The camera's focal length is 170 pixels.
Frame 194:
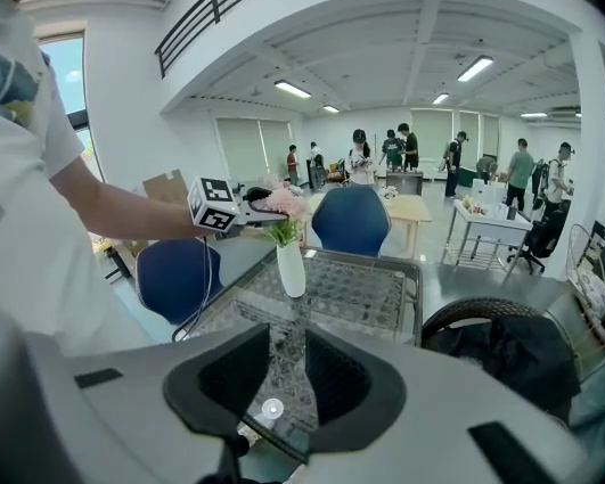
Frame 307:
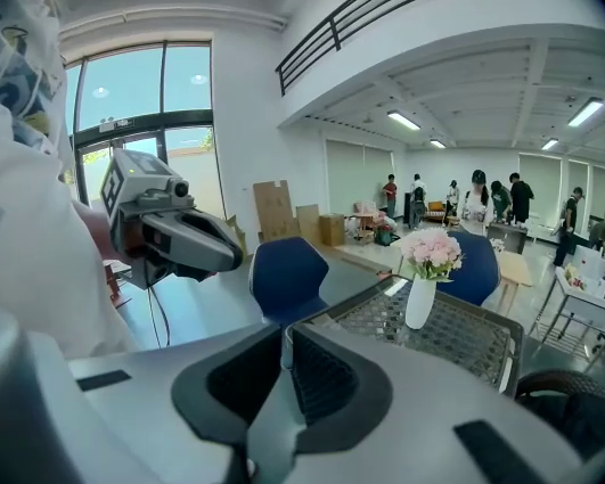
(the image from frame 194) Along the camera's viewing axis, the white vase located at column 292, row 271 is 0.49 meters out.
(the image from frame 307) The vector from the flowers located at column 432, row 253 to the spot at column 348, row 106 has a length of 3.67 meters.
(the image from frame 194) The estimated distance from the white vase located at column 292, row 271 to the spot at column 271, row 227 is 0.16 meters.
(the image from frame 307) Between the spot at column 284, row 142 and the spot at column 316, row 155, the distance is 0.82 meters.
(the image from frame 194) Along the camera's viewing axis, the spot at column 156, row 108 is 1.93 meters out.
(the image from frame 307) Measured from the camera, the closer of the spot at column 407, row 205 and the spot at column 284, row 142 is the spot at column 284, row 142.
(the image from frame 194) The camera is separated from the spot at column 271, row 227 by 0.39 meters.
